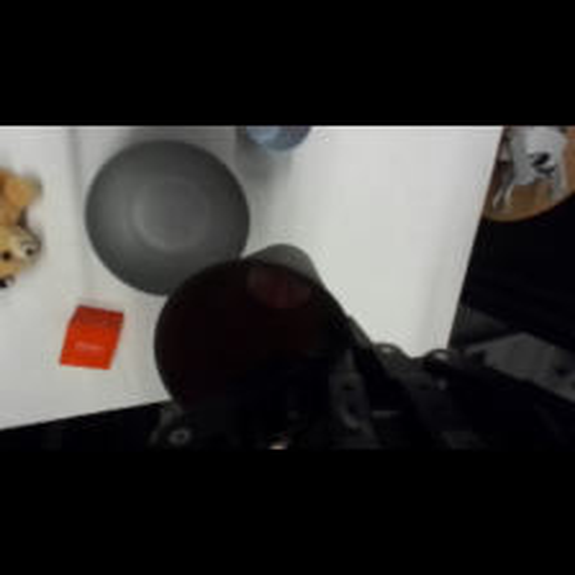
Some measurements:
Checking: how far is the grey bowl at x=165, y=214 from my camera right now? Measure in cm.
Roughly 40cm
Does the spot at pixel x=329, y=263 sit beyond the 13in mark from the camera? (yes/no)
Yes
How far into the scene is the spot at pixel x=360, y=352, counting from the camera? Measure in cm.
Roughly 12cm
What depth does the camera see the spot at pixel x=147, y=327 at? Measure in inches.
Roughly 17in
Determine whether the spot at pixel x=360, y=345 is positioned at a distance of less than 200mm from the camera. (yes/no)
Yes
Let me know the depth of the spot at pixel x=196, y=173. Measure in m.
Roughly 0.38m
